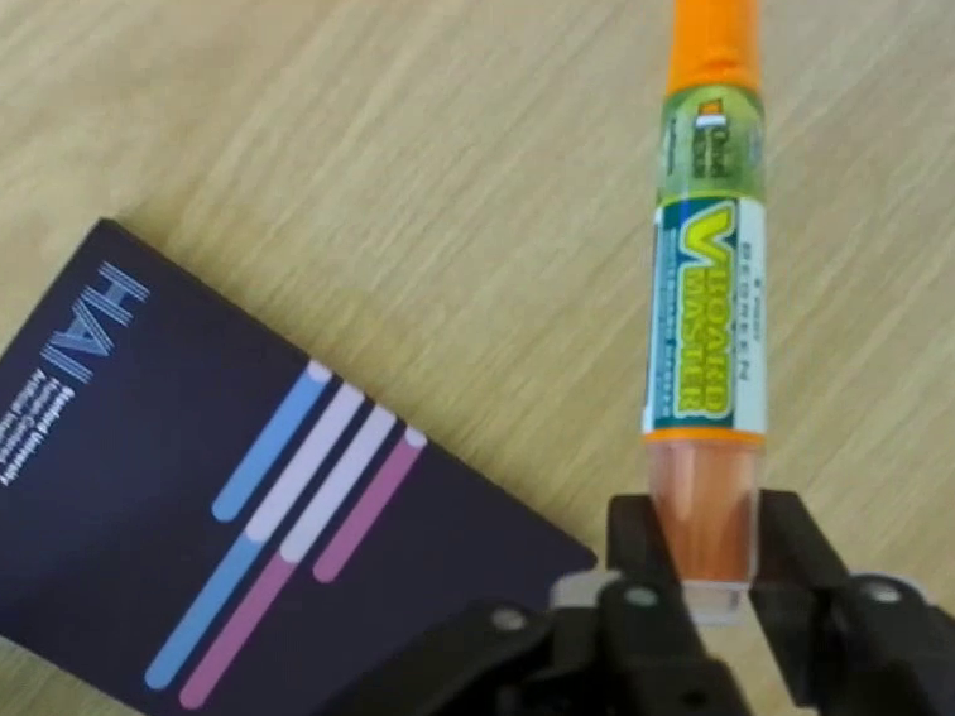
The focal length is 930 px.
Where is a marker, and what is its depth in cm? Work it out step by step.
Position in the image: (704, 424)
Endpoints: (652, 300), (763, 300)
Size in pixels = 763 - 652 = 111 px
Real size ≈ 2.0 cm
Distance = focal length × real size / size in pixels = 930 × 2.0 / 111 = 16.8 cm
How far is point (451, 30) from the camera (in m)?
0.326
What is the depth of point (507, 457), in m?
0.351
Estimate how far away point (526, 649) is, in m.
0.114
